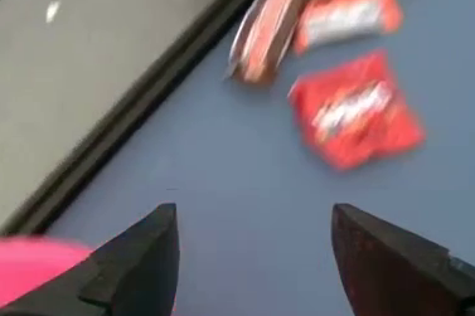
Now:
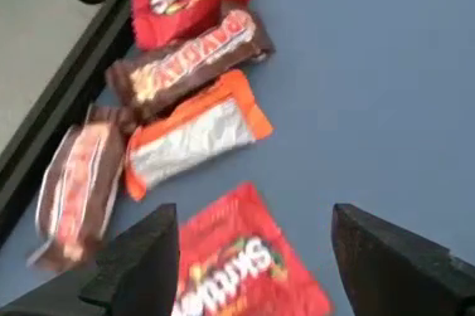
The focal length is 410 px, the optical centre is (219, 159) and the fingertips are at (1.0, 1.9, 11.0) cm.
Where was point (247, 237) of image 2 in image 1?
[378, 80]
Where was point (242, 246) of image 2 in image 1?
[374, 83]
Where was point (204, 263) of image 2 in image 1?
[348, 88]
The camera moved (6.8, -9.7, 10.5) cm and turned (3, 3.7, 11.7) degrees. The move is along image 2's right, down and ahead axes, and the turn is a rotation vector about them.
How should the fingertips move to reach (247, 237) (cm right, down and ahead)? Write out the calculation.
In image 1: (378, 80)
Lens distortion: small
Corrected for the turn = (378, 80) rotated by (-3, -3.7, -11.7) degrees = (331, 76)
Disparity in y = 76 − 237 = -161 px
Pixels from centre = 76 − 159 = -83 px
Depth = (focal length × move down − pixels from centre × move ahead) / disparity = (410 × (-9.7) − (-83) × 10.5) / (-161) = (-3977 − (-871.5)) / (-161) = -3105.5 / (-161) = 19.3 cm
Right of the camera = (x − centre x) × depth / focal length = (247 − 219) × 19.3 / 410 = 1.3 cm
Down from the camera = (y − centre y) × depth / focal length = (237 − 159) × 19.3 / 410 = 3.7 cm
From the fingertips = (right, down, depth) − fingertips = (1.3, 3.7, 19.3) − (1.0, 1.9, 11.0) = (0.3, 1.8, 8.3) cm
Between the fingers? no
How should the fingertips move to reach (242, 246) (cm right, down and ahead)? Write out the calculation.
In image 1: (374, 83)
Lens distortion: small
Corrected for the turn = (374, 83) rotated by (-3, -3.7, -11.7) degrees = (327, 80)
Disparity in y = 80 − 246 = -166 px
Pixels from centre = 80 − 159 = -79 px
Depth = (focal length × move down − pixels from centre × move ahead) / disparity = (410 × (-9.7) − (-79) × 10.5) / (-166) = (-3977 − (-829.5)) / (-166) = -3147.5 / (-166) = 19.0 cm
Right of the camera = (x − centre x) × depth / focal length = (242 − 219) × 19.0 / 410 = 1.1 cm
Down from the camera = (y − centre y) × depth / focal length = (246 − 159) × 19.0 / 410 = 4.0 cm
From the fingertips = (right, down, depth) − fingertips = (1.1, 4.0, 19.0) − (1.0, 1.9, 11.0) = (0.1, 2.1, 8.0) cm
Between the fingers? no
